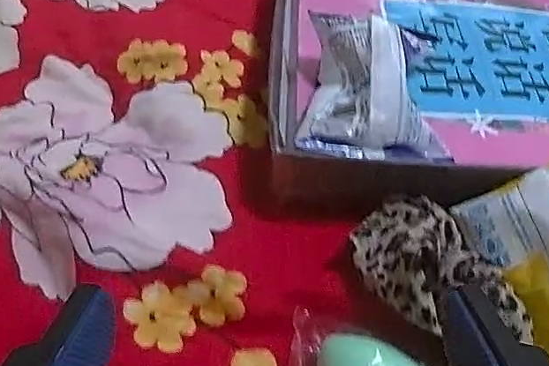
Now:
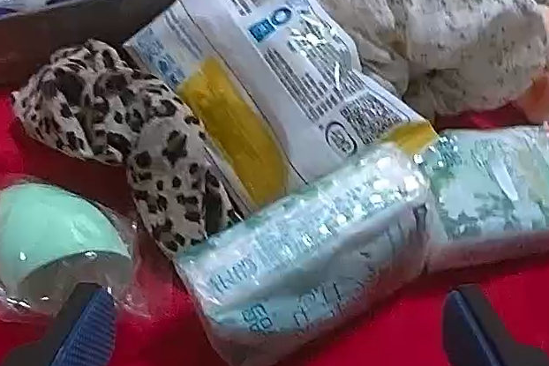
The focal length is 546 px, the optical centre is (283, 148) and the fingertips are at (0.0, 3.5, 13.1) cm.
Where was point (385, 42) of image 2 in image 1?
out of view
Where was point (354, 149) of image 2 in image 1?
out of view
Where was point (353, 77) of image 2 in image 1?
out of view
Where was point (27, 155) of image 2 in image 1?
[359, 304]
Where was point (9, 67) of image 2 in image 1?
[329, 195]
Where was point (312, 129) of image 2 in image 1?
out of view
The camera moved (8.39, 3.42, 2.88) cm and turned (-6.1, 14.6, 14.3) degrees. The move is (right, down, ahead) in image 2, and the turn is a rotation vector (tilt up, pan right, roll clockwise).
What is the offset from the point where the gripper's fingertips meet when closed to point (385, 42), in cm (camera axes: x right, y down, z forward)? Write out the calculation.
Same point in image 1: out of view, so can't triangulate
Depth by eye ~ 18.7 cm
Right of the camera = (x - centre x) * depth / focal length = (385 - 283) * 18.7 / 546 = 3.5 cm
Down from the camera = (y - centre y) * depth / focal length = (42 - 148) * 18.7 / 546 = -3.6 cm
From the fingertips = (right, down, depth) - fingertips = (3.5, -3.6, 18.7) - (0.0, 3.5, 13.1) = (3.5, -7.1, 5.6) cm
Between the fingers? no
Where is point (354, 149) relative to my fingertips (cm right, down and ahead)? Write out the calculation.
Same point in image 1: out of view, so can't triangulate
Depth by eye ~ 17.9 cm
Right of the camera = (x - centre x) * depth / focal length = (354 - 283) * 17.9 / 546 = 2.3 cm
Down from the camera = (y - centre y) * depth / focal length = (149 - 148) * 17.9 / 546 = 0.0 cm
From the fingertips = (right, down, depth) - fingertips = (2.3, 0.0, 17.9) - (0.0, 3.5, 13.1) = (2.3, -3.5, 4.8) cm
Between the fingers? no
